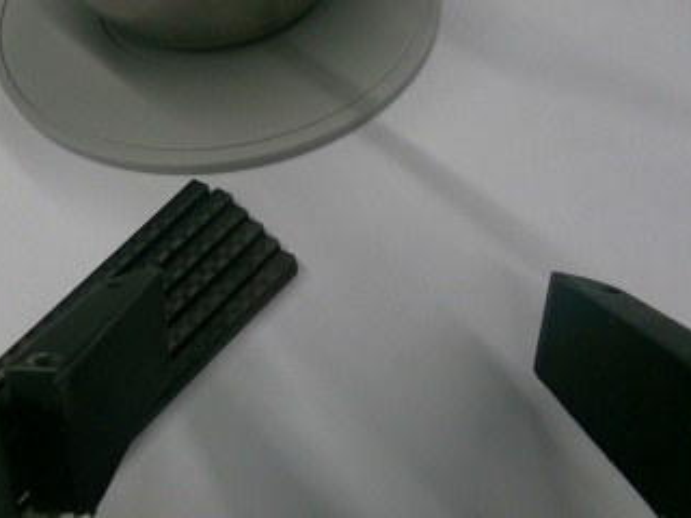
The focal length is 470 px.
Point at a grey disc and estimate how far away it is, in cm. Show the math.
Location: (152, 108)
Edges: (5, 86), (404, 86)
Apparent span = 404 - 5 = 399 px
Physical span ~ 13.0 cm
Distance = focal length * physical span / apparent span = 470 * 13.0 / 399 = 15.3 cm
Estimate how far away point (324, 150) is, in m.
0.14
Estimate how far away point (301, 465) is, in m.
0.10
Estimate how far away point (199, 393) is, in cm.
11.0
